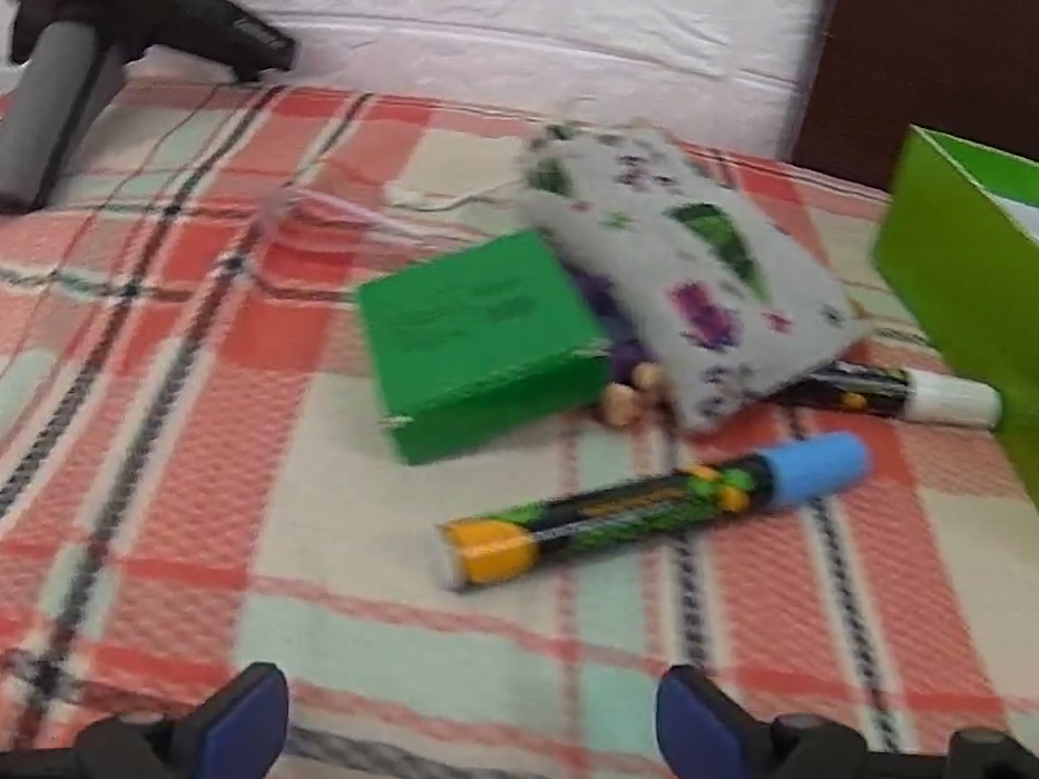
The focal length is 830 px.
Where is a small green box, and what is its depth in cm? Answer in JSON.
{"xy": [478, 342], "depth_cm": 21.2}
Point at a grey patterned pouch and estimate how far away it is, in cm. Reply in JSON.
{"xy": [685, 269], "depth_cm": 23.6}
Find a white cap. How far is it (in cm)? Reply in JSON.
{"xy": [957, 402], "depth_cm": 25.2}
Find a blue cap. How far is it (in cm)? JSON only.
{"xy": [817, 469], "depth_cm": 21.9}
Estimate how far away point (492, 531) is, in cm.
18.7
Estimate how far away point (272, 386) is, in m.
0.23
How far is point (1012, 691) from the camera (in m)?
0.18
